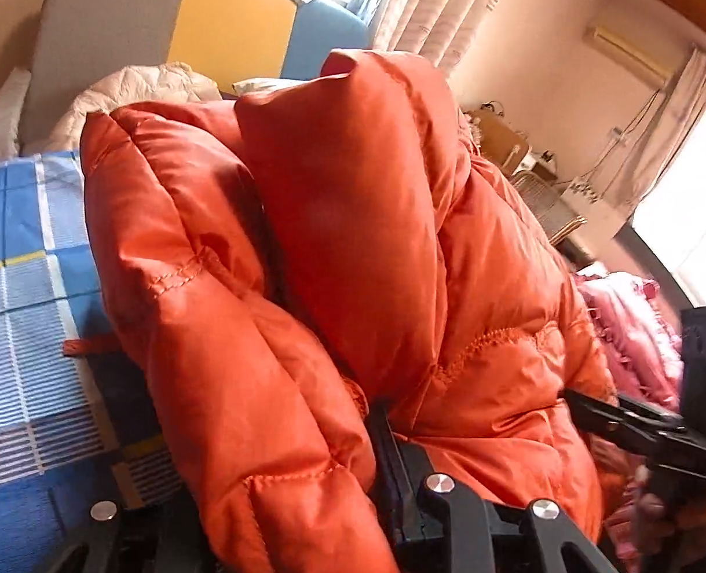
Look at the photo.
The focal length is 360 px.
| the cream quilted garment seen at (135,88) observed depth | 56.4 centimetres |
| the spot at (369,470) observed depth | 8.0 centimetres |
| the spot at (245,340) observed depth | 7.3 centimetres |
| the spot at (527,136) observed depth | 259.2 centimetres |
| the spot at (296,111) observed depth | 8.7 centimetres |
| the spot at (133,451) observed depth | 12.7 centimetres |
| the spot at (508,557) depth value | 6.0 centimetres |
